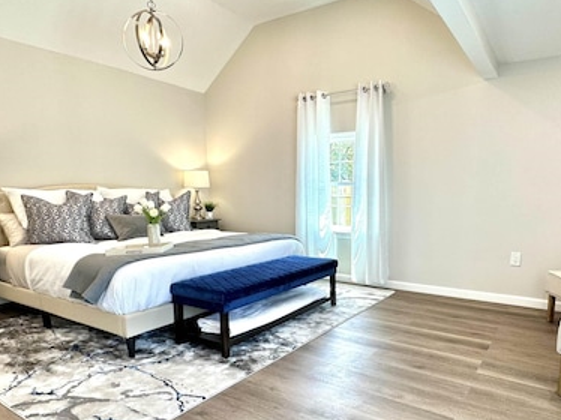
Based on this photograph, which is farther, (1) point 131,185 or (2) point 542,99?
(1) point 131,185

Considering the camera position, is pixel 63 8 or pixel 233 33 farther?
pixel 233 33

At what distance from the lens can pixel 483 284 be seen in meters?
3.64

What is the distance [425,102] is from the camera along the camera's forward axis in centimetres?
399

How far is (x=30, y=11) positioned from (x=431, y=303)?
4.73 m

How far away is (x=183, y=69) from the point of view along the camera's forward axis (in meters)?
5.56

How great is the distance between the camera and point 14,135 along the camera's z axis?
4.35m

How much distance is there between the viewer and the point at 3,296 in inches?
148

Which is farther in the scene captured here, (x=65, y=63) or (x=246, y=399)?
(x=65, y=63)

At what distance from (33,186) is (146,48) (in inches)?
85.3

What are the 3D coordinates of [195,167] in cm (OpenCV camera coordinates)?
(-117, -59, 602)

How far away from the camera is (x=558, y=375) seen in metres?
1.97

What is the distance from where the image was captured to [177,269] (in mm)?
2902

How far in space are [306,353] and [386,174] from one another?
2341 millimetres

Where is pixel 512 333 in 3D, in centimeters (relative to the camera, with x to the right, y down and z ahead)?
(181, 96, 275)

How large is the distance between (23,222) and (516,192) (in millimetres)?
4640

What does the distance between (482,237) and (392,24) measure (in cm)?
243

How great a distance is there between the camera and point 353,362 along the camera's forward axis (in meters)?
2.43

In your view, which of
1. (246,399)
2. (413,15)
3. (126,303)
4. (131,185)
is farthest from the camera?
(131,185)

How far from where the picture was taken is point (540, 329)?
2813 mm

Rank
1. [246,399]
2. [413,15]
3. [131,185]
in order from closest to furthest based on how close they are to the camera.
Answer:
1. [246,399]
2. [413,15]
3. [131,185]

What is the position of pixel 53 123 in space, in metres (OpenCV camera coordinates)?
(-2.35, -0.88, 4.61)

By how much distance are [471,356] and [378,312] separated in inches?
42.5
